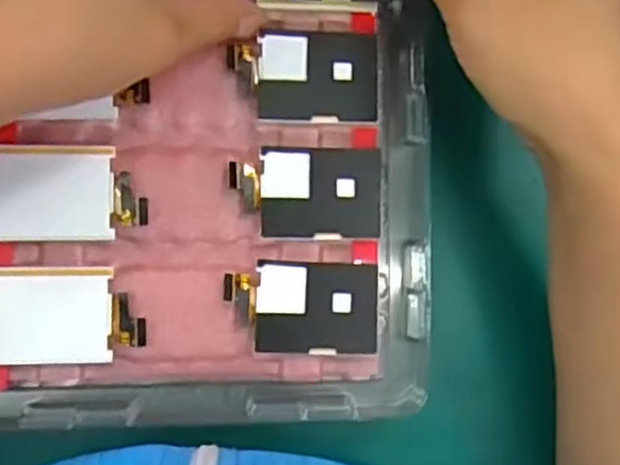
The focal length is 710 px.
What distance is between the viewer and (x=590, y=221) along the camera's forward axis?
0.24m

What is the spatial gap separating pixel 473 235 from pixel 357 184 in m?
0.08

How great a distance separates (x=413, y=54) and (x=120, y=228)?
0.433 ft

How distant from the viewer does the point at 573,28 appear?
21.8 centimetres

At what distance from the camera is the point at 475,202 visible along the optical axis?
0.33m

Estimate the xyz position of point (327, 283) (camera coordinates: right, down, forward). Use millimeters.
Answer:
(7, 19, 269)

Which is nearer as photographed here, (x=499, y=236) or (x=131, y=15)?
(x=131, y=15)

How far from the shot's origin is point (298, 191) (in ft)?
0.89

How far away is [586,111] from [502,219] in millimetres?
107

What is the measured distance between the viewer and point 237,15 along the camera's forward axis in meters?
0.26

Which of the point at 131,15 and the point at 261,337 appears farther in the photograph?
the point at 261,337

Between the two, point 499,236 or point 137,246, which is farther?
point 499,236

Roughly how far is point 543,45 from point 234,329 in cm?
14.6

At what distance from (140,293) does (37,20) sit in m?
0.10

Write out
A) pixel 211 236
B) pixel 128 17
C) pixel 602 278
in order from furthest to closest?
pixel 211 236
pixel 602 278
pixel 128 17

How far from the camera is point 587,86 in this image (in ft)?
0.73

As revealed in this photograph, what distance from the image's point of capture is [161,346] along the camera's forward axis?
0.27 m

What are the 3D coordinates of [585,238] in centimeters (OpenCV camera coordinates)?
(9.5, 0.2, 24.4)

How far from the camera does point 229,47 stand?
268 millimetres

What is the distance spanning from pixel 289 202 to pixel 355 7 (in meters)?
0.08

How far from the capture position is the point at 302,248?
0.27 metres

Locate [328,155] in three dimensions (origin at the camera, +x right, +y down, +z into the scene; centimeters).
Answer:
(0.7, -2.9, 27.2)

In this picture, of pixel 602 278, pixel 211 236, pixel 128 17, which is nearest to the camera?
pixel 128 17
